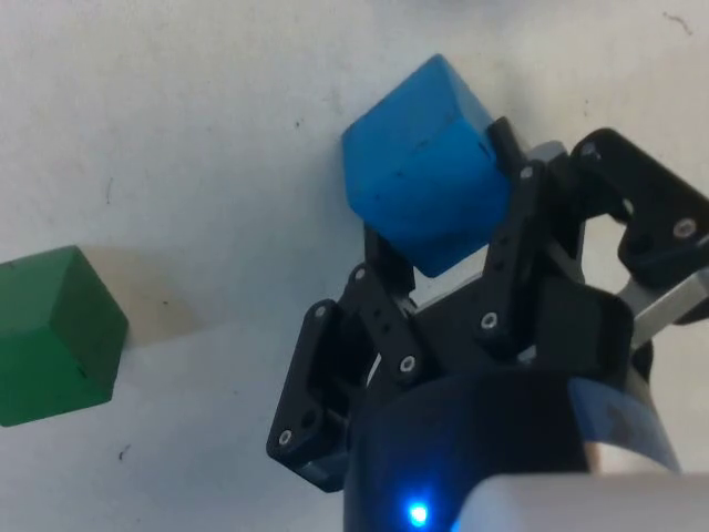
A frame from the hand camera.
Along the camera's viewing axis, the blue block seen at (427, 165) is 8 inches out.
Comparing how far point (482, 26) and point (215, 374) are from the camera, the farther is point (215, 374).
The camera sees point (160, 83) at a depth of 10 inches.
In this photo, of point (264, 231) and point (109, 116), the one closer to the camera is point (109, 116).
The distance between the lens and point (196, 99) is 10 inches.
The camera is separated from point (397, 33) by 10 inches.
Point (160, 83) and the blue block seen at (427, 165) sit about 4 inches from each other.
The distance separating point (215, 374) and point (196, 99) is roughly 6 inches.
